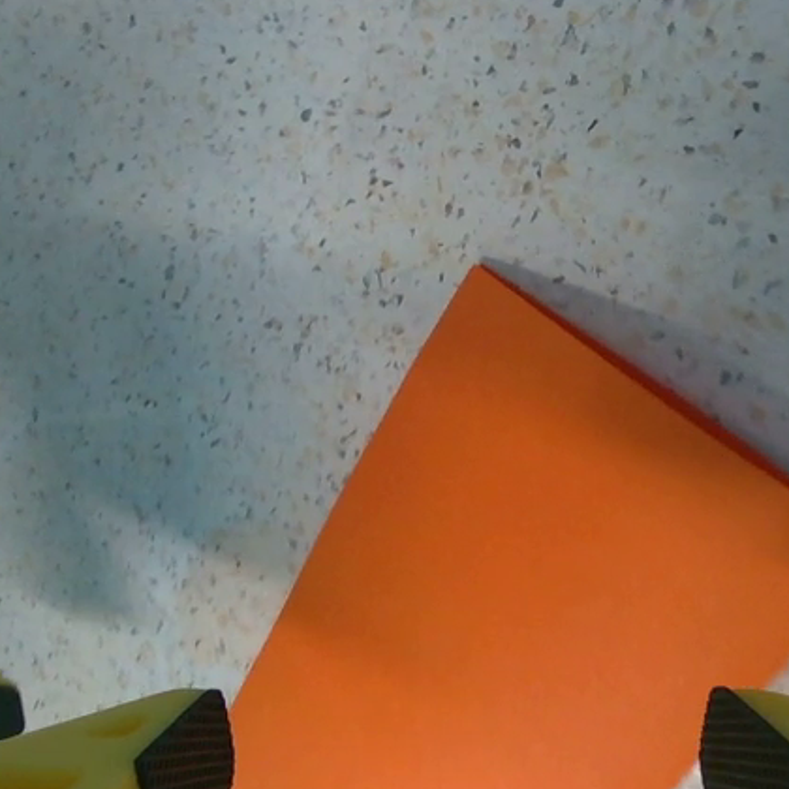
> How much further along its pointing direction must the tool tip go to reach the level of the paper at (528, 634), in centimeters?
Looks like 5.5 cm.
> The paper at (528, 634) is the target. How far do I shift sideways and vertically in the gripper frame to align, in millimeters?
Move the gripper 14 mm to the right and 31 mm down.
